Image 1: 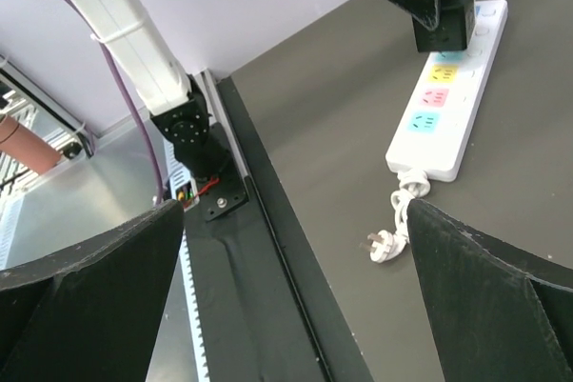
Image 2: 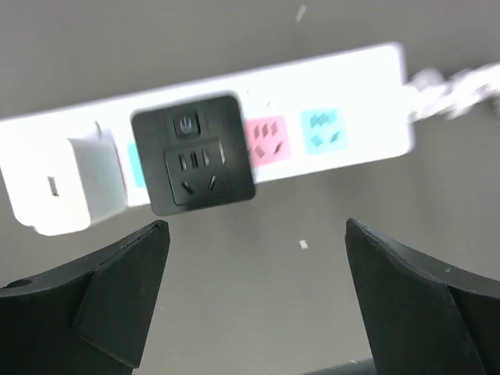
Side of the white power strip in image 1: right.
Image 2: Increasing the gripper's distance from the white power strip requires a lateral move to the left.
